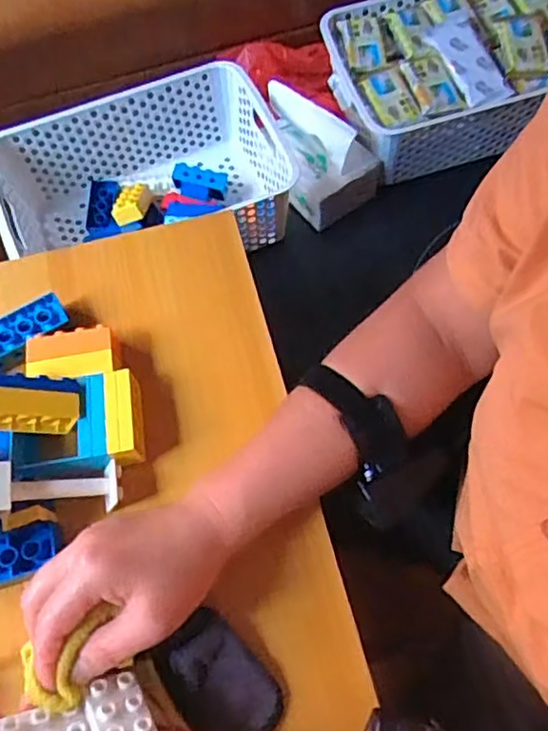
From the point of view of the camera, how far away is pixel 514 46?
72.0cm

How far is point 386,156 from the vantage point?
0.741 metres

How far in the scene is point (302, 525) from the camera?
43.5cm

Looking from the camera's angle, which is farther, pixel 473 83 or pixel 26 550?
pixel 473 83

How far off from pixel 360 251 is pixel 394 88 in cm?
19.6

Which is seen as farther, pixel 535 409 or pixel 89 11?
pixel 89 11

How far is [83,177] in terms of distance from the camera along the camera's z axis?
31.76 inches

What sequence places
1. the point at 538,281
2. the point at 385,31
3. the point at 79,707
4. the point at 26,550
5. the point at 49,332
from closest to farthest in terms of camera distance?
1. the point at 538,281
2. the point at 79,707
3. the point at 26,550
4. the point at 49,332
5. the point at 385,31

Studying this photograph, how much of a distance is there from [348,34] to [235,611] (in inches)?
26.96

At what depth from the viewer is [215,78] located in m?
0.771

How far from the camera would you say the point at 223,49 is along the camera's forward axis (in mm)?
836

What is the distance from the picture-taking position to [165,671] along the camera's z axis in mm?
415

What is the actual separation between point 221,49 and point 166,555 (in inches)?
27.56

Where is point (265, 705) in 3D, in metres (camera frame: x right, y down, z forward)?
(-0.005, 0.218, 0.405)

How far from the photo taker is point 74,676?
37.6cm

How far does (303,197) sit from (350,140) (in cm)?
9.2

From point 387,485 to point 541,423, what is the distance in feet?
0.534

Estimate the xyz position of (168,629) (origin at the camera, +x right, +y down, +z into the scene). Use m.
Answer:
(-0.060, 0.152, 0.367)

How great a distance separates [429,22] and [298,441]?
2.013 feet

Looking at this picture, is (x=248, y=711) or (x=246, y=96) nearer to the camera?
(x=248, y=711)

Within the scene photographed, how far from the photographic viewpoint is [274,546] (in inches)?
17.03

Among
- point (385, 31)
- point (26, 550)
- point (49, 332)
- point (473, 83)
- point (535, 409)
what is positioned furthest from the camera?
point (385, 31)

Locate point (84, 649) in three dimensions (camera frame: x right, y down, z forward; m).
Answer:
(-0.111, 0.166, 0.374)
